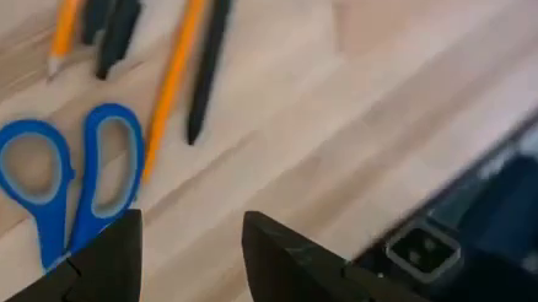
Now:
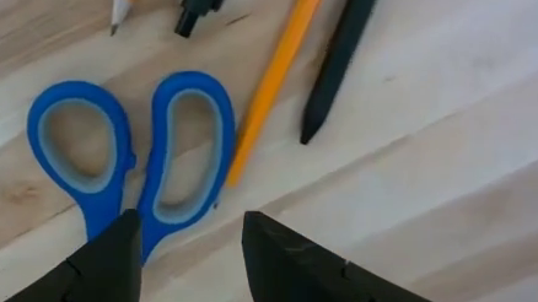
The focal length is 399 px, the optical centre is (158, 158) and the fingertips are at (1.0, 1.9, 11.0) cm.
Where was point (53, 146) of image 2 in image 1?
[10, 171]
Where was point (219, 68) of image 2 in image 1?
[127, 99]
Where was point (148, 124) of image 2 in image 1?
[81, 146]
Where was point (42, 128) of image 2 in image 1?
[2, 158]
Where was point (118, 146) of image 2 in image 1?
[63, 166]
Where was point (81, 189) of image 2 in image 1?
[36, 202]
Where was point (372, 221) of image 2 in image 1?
[241, 193]
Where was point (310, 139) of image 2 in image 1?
[194, 141]
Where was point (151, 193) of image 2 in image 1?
[89, 198]
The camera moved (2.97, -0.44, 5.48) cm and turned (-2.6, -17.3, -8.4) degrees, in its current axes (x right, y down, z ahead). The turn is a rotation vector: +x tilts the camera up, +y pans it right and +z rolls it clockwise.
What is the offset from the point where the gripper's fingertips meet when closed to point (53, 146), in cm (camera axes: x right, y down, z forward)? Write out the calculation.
Same point in image 1: (10, 171)
Lens distortion: small
Corrected for the turn = (10, 171) rotated by (2.6, 17.3, 8.4) degrees = (137, 141)
Disparity in x = 137 - 53 = 84 px
Pixels from centre = 137 - 158 = -21 px
Depth = (focal length · move right - pixels from centre · move ahead) / disparity = (399 · 2.97 - (-21) · 5.48) / 84 = (1185.03 - (-115.08)) / 84 = 1300.11 / 84 = 15.5 cm
Right of the camera = (x - centre x) · depth / focal length = (53 - 158) · 15.5 / 399 = -4.1 cm
Down from the camera = (y - centre y) · depth / focal length = (146 - 158) · 15.5 / 399 = -0.5 cm
Offset = (right, down, depth) - fingertips = (-4.1, -0.5, 15.5) - (1.0, 1.9, 11.0) = (-5.1, -2.4, 4.5) cm
Between the fingers? no
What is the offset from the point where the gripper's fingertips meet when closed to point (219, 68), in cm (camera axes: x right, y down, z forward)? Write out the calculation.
Same point in image 1: (127, 99)
Lens distortion: small
Corrected for the turn = (127, 99) rotated by (2.6, 17.3, 8.4) degrees = (260, 84)
Disparity in x = 260 - 219 = 41 px
Pixels from centre = 260 - 158 = 102 px
Depth = (focal length · move right - pixels from centre · move ahead) / disparity = (399 · 2.97 - 102 · 5.48) / 41 = (1185.03 - 558.96) / 41 = 626.07 / 41 = 15.3 cm
Right of the camera = (x - centre x) · depth / focal length = (219 - 158) · 15.3 / 399 = 2.3 cm
Down from the camera = (y - centre y) · depth / focal length = (68 - 158) · 15.3 / 399 = -3.5 cm
Offset = (right, down, depth) - fingertips = (2.3, -3.5, 15.3) - (1.0, 1.9, 11.0) = (1.3, -5.4, 4.3) cm
Between the fingers? no
